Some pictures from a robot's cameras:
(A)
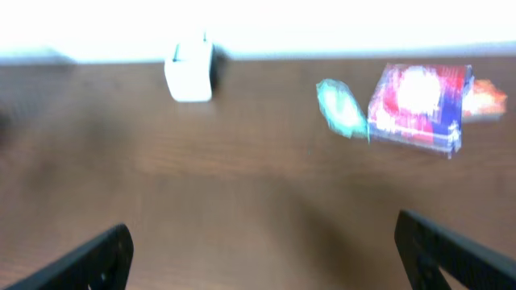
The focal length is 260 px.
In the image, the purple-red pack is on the right.
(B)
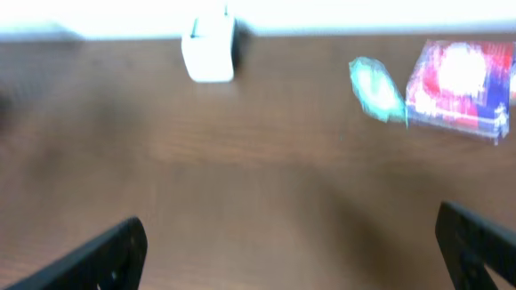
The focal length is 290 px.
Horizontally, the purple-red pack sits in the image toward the right.
